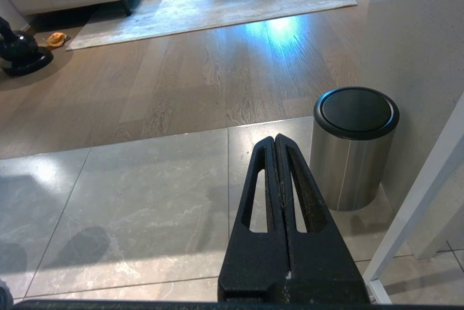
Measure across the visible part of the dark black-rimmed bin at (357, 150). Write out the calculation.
Actual size ~ 19.1 cm
Opposite edges: (312, 137), (386, 159)
Apparent size = sqrt((386 - 312)**2 + (159 - 137)**2) = 77 px
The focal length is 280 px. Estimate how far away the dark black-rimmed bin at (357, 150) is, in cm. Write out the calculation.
Distance from the camera = focal length * actual size / apparent size = 280 * 19.1 / 77 = 69.5 cm
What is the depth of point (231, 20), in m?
1.71
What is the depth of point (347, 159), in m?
0.67
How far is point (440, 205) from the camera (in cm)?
58.7
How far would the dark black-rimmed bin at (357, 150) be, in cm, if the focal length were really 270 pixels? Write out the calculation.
Distance from the camera = focal length * actual size / apparent size = 270 * 19.1 / 77 = 67.0 cm
